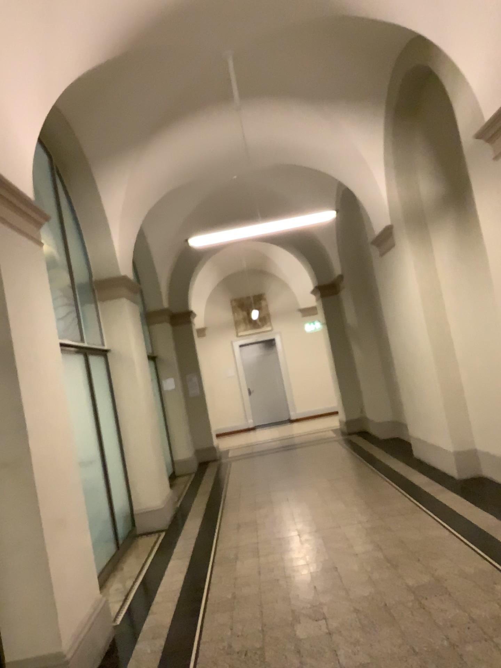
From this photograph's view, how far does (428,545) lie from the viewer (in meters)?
4.32

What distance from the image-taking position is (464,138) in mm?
4445

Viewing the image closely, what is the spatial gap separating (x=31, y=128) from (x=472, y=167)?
333 centimetres

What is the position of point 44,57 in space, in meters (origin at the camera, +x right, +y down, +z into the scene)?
(-1.40, -1.84, 3.82)

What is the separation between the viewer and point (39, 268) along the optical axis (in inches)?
140

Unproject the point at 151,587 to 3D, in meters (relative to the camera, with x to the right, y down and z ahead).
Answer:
(-0.79, 2.11, 4.53)

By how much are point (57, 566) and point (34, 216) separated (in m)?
2.16

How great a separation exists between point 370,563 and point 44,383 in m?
2.69

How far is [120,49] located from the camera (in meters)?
4.96

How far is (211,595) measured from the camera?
4168mm

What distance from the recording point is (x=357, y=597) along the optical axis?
12.1 ft

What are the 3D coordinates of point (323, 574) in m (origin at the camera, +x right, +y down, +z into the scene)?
(0.55, 1.84, 4.16)

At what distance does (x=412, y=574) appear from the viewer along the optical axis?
12.7ft

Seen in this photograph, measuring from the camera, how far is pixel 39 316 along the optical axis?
11.3 ft

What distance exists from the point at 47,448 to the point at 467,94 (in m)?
3.91

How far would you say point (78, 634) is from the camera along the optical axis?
10.7 feet
